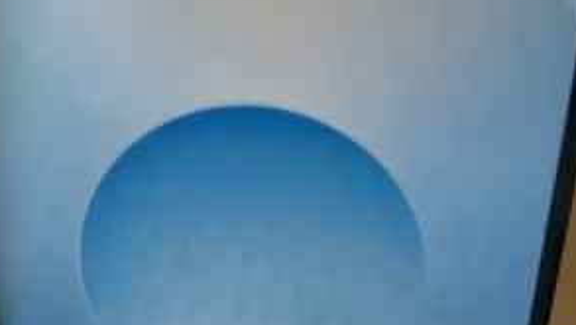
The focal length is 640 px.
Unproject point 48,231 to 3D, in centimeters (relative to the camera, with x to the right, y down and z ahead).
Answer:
(-3.1, 0.9, 8.0)

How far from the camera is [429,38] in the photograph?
73mm

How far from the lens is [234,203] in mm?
79

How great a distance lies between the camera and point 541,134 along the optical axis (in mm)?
76

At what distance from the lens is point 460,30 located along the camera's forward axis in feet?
0.239

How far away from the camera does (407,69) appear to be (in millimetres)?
74

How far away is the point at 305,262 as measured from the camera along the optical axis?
81 mm

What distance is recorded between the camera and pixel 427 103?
0.075 meters

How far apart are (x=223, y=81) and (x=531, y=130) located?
37 mm

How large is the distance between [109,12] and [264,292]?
0.039 metres

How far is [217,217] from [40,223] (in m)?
0.023

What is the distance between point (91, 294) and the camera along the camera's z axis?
0.082 meters

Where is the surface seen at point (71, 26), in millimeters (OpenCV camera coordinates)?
(-25, -15, 72)

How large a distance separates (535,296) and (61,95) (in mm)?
64

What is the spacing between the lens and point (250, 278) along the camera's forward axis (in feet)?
0.268

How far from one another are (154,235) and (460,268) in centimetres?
3.9

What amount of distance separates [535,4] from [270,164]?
0.113 feet

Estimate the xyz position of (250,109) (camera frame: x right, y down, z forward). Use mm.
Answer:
(-4, -6, 76)
